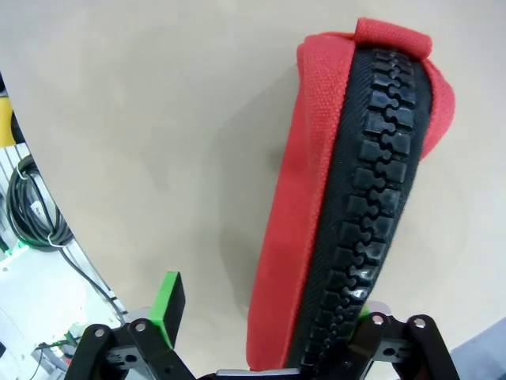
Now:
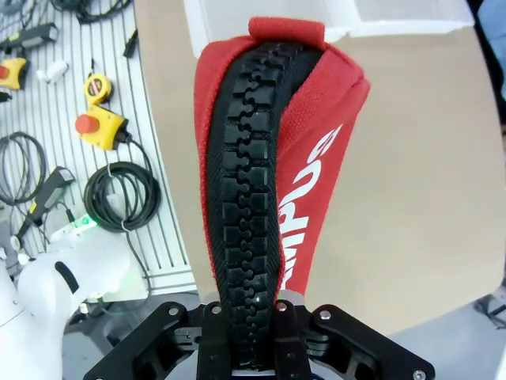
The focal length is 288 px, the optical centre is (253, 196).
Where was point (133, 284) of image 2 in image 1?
[98, 312]
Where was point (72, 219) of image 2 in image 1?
[5, 248]
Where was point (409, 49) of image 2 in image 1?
out of view
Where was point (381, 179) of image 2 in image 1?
[437, 34]
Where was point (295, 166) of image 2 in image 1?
moved
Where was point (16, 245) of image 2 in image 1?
out of view
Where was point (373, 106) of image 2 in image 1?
out of view
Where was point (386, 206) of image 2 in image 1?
[463, 92]
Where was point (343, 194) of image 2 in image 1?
hidden
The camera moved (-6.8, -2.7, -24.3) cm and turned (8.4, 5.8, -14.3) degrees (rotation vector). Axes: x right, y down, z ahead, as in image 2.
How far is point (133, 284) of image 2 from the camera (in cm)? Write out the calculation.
Same point in image 1: (98, 312)
Lens distortion: too large to triangulate
Depth by eye ≈ 58.3 cm
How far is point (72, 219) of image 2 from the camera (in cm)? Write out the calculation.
Same point in image 1: (5, 248)
Lens distortion: too large to triangulate
Depth by eye ≈ 52.7 cm
